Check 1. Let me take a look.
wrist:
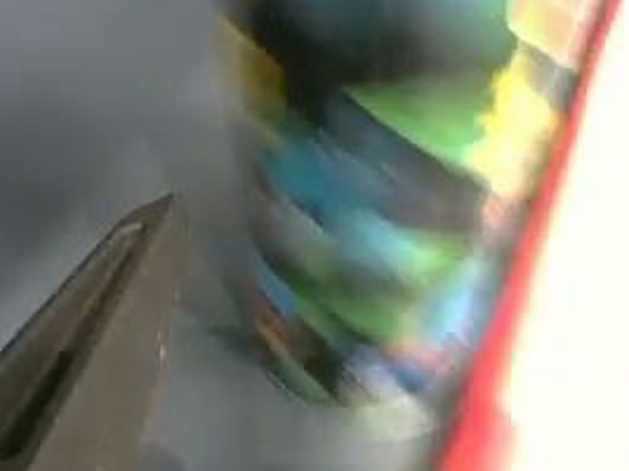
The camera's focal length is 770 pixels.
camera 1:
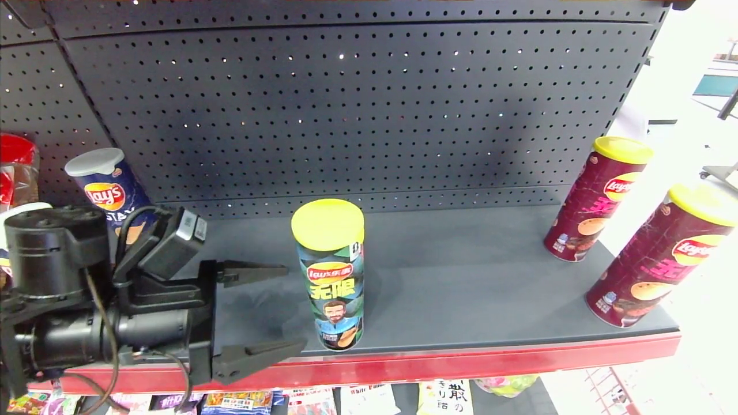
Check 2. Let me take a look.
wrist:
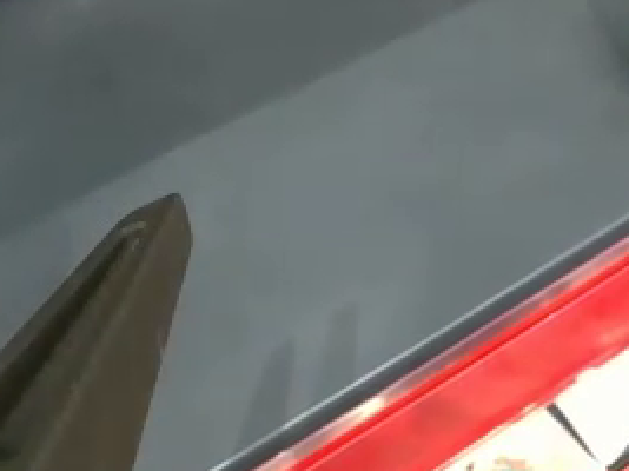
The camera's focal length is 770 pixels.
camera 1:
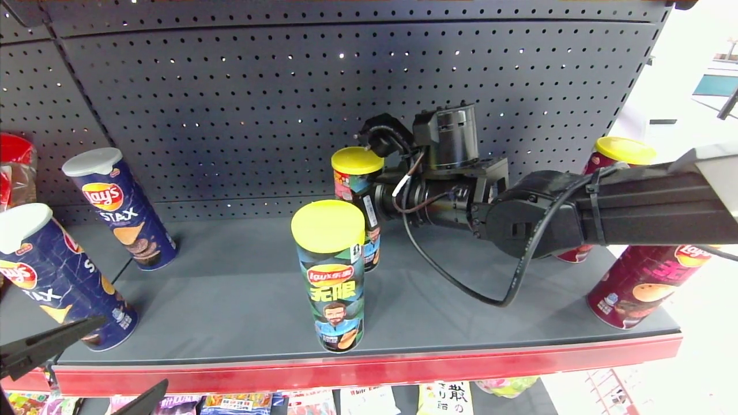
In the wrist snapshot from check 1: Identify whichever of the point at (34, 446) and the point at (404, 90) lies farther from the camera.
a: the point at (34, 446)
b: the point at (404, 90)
b
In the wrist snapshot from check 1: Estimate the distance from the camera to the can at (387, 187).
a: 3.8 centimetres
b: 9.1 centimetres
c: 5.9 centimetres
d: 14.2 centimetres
d
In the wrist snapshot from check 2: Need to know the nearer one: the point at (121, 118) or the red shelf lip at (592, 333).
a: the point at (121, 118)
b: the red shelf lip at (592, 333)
b
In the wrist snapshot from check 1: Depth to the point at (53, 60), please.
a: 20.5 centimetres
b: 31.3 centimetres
b
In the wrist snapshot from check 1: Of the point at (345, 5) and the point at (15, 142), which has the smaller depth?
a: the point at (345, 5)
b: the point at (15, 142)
a
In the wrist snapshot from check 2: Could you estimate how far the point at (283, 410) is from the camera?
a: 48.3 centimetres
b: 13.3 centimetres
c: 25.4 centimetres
c
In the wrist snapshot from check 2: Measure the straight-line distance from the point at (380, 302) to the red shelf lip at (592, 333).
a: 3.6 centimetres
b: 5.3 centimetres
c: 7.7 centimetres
c
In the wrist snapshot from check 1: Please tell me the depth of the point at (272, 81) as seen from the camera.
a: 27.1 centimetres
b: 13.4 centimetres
b
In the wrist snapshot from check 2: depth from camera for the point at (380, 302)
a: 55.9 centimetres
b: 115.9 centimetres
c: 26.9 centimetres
c
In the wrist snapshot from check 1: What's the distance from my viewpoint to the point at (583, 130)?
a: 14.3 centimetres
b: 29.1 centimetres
b
